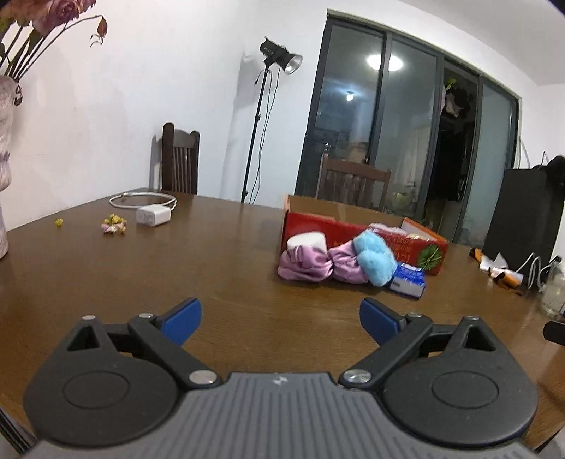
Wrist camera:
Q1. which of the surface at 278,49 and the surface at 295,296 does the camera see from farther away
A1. The surface at 278,49.

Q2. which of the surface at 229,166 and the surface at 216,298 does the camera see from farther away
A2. The surface at 229,166.

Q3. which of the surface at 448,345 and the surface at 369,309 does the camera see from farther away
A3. The surface at 369,309.

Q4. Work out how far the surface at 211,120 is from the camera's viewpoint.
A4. Around 144.9 centimeters.

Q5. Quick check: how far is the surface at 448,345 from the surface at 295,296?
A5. Around 25.0 centimeters.

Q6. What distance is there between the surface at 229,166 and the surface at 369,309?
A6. Around 203.6 centimeters.

